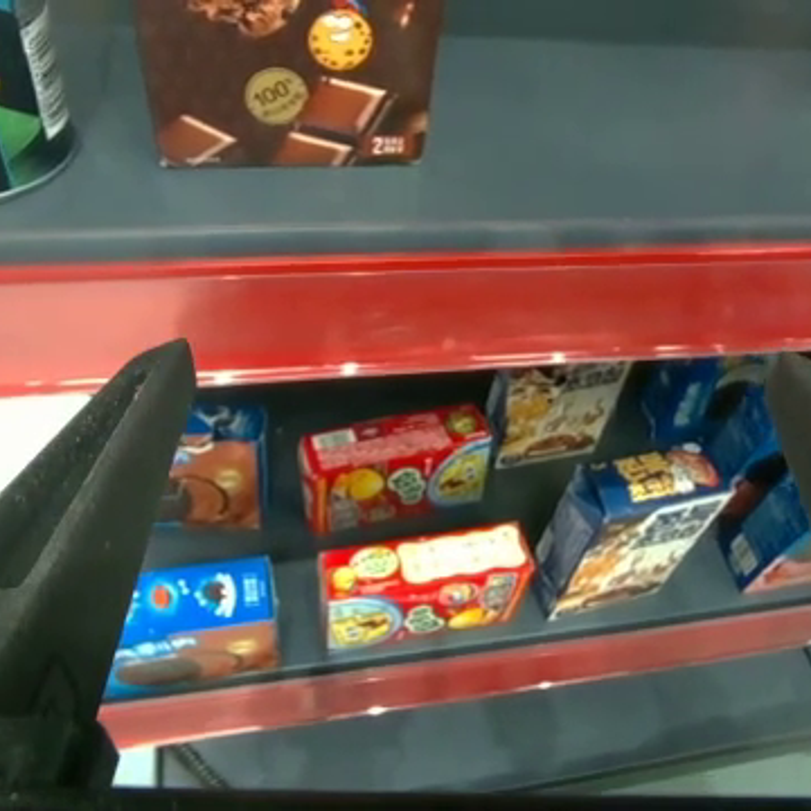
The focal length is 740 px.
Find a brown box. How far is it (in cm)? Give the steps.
Position in the image: (289, 79)
Edge pixels: (147, 83), (431, 83)
Size in the image = 431 − 147 = 284 px
Actual size ≈ 8.6 cm
Distance from the camera = focal length × actual size ÷ size in the image = 740 × 8.6 ÷ 284 = 22.4 cm
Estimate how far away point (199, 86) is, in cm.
22.0
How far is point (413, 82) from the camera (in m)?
0.23
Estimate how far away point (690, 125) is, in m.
0.29
